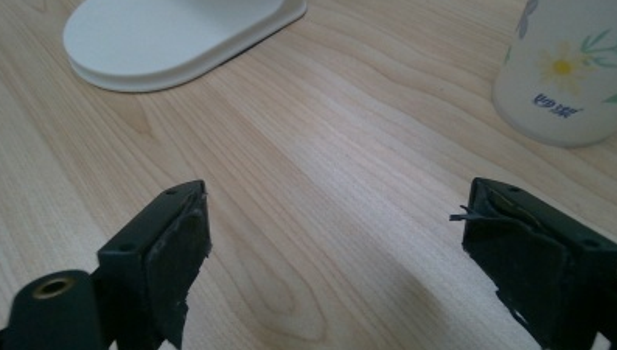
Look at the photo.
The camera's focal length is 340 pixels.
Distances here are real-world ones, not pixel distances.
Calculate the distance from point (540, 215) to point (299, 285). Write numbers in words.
Eight centimetres.
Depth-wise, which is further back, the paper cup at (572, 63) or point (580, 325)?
The paper cup at (572, 63).
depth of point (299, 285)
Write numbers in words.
Twelve centimetres.
